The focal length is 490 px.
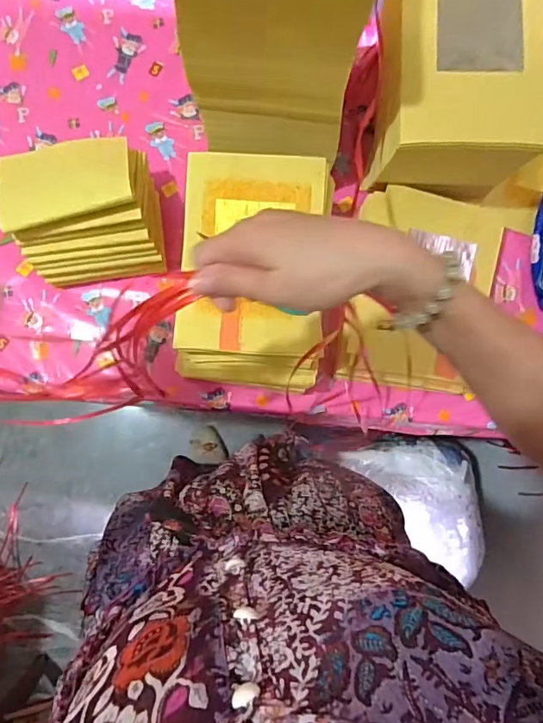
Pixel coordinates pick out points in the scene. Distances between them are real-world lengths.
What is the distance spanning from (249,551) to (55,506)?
120.5cm

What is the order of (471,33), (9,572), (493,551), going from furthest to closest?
(9,572) → (493,551) → (471,33)

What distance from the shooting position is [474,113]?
1.758 feet

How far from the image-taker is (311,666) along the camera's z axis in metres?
0.218

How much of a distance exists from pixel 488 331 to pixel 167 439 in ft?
3.838

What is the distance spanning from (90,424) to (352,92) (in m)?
1.045

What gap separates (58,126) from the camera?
687 mm

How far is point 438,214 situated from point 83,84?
527 millimetres

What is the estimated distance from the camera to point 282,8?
40.7 cm

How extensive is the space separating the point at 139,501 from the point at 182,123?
53.3 centimetres

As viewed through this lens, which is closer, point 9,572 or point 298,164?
point 298,164

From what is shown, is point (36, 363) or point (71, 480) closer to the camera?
point (36, 363)

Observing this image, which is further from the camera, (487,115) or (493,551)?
(493,551)

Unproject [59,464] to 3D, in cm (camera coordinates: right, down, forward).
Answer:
(-59.9, 28.9, 134.2)

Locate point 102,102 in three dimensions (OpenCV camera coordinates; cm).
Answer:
(-24.1, -36.7, 69.6)

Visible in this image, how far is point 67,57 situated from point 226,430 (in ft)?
3.023

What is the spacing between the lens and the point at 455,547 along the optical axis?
2.799 feet

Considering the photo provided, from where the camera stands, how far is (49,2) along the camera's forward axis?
0.703 m

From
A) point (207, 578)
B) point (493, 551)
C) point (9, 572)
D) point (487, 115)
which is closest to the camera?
point (207, 578)

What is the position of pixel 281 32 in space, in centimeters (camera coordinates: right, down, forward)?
(0.8, -28.3, 43.0)

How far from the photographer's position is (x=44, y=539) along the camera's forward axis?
1.322m

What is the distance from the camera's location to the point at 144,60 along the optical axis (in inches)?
27.91

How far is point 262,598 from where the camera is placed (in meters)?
0.268
